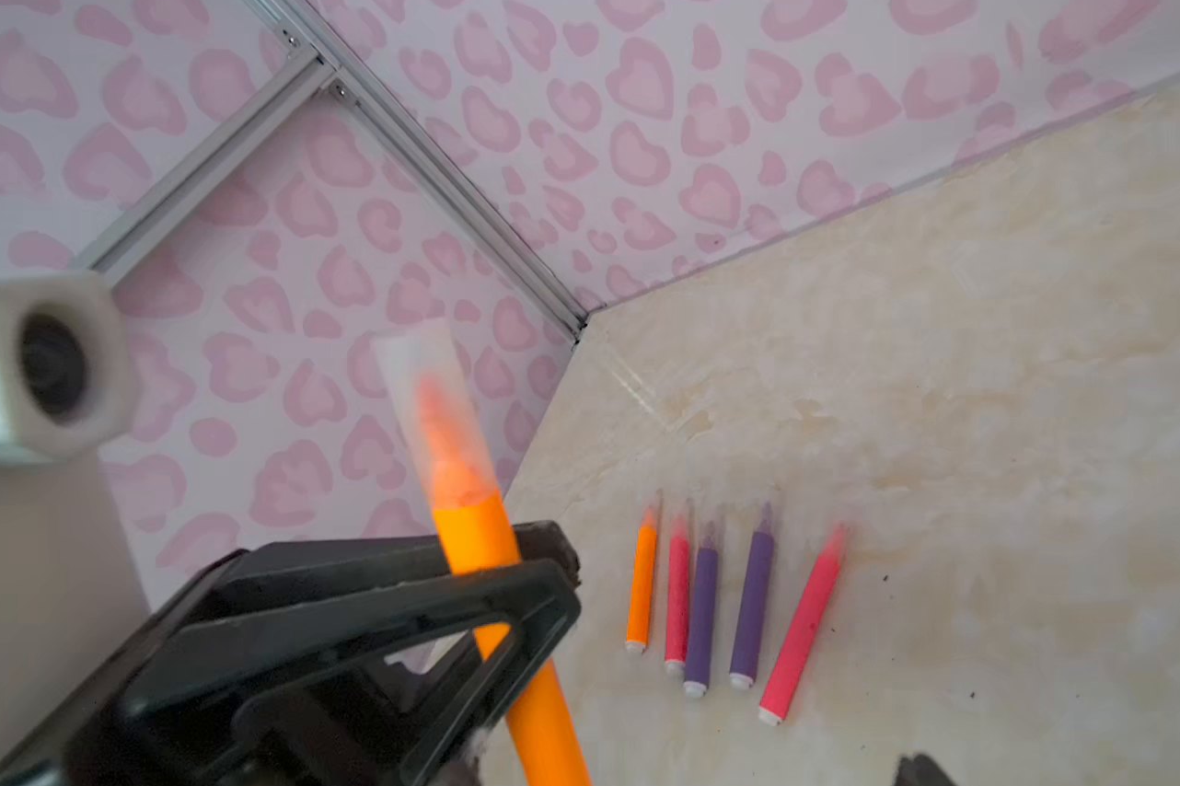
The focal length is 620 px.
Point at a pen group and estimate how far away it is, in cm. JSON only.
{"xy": [688, 579], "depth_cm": 45.7}
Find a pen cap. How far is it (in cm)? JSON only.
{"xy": [419, 356], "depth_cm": 12.5}
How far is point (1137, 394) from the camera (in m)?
0.34
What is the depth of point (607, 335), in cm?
77.7
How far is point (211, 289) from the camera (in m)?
0.59
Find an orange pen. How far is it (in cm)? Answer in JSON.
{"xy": [652, 514], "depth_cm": 51.9}
